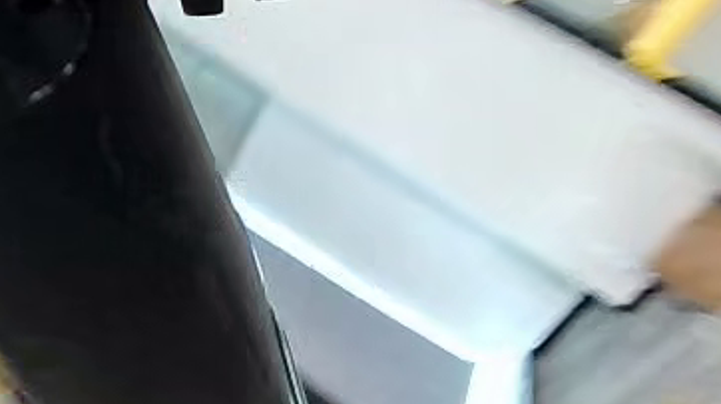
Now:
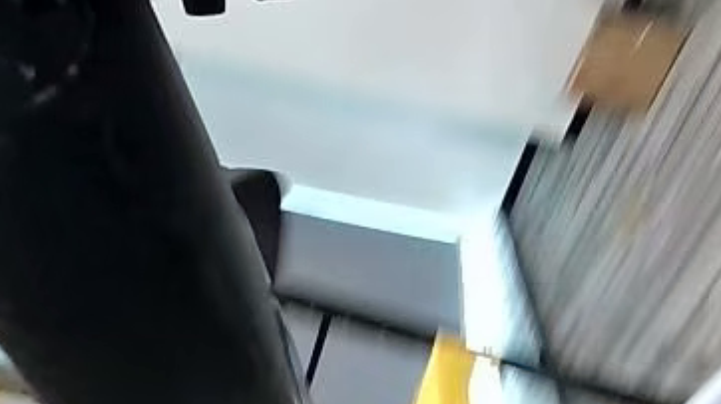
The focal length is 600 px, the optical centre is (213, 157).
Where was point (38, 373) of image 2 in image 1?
on the gripper
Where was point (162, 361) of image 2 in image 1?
on the gripper
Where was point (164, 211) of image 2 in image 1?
on the gripper
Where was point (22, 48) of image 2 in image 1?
on the gripper
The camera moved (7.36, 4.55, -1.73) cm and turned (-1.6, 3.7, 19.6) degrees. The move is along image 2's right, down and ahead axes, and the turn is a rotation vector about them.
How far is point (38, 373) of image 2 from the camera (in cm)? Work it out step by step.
Same point in image 1: it moves with the camera, so can't triangulate
Estimated depth ≈ 7.3 cm
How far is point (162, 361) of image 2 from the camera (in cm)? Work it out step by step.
Same point in image 1: it moves with the camera, so can't triangulate
Estimated depth ≈ 7.5 cm
